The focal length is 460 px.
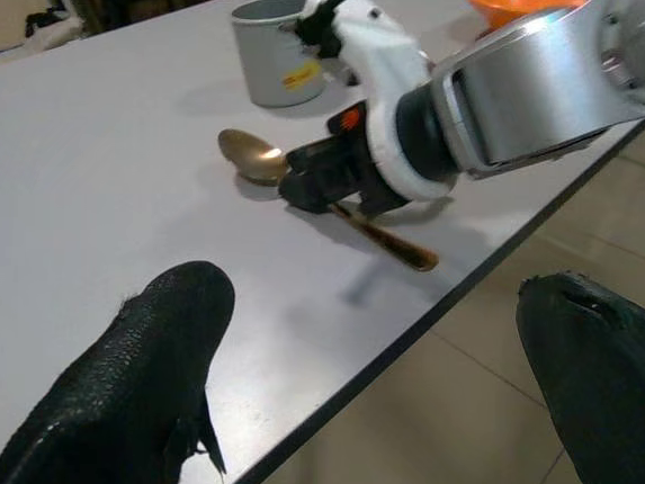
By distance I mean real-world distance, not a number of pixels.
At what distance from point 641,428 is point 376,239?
8.74 inches

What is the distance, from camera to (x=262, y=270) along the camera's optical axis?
27.5 cm

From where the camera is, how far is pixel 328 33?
22.0 centimetres

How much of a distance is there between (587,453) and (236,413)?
0.17m

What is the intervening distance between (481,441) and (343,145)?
2.509 ft

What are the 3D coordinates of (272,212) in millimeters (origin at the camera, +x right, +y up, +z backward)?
(-34, 20, -315)

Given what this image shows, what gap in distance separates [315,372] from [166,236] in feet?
0.49

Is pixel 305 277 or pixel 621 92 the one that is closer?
pixel 621 92

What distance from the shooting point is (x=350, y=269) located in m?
0.27

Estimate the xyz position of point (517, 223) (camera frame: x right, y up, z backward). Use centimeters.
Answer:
(12.1, 1.1, -27.8)

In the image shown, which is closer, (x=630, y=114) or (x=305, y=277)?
(x=630, y=114)

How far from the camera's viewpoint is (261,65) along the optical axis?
1.310ft

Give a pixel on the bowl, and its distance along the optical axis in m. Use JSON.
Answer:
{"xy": [498, 3], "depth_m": 0.467}

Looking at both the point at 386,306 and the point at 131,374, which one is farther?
the point at 386,306

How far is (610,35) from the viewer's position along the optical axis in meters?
0.15

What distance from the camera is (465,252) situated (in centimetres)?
26.5

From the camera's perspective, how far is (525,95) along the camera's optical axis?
0.17m

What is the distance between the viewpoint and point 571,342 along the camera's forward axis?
0.08 metres
